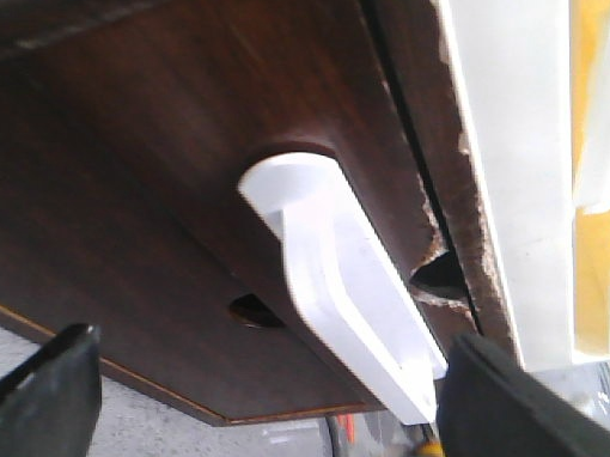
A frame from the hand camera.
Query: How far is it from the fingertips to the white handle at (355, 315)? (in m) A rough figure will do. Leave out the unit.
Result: 0.08
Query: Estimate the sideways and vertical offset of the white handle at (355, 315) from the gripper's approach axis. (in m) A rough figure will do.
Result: 0.03 right; 0.03 down
